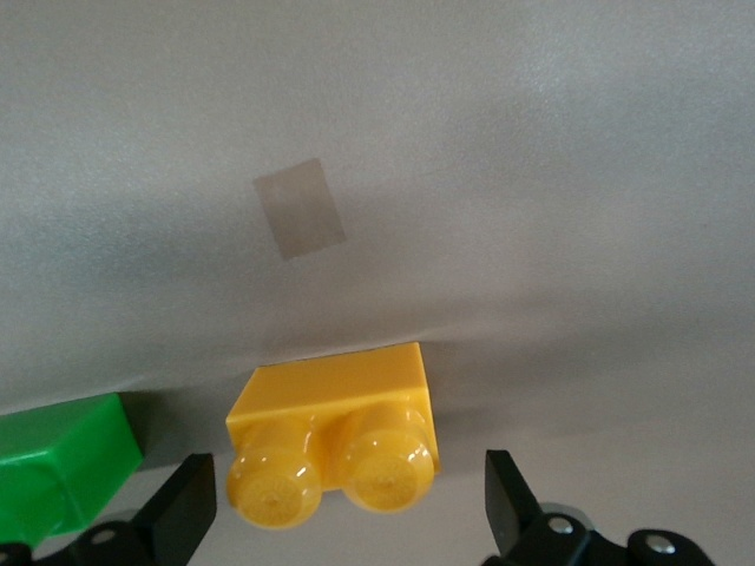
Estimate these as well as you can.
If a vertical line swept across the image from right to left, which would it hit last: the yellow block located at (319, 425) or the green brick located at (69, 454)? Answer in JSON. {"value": "the green brick"}
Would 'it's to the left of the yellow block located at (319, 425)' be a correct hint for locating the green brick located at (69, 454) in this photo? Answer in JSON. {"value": "yes"}
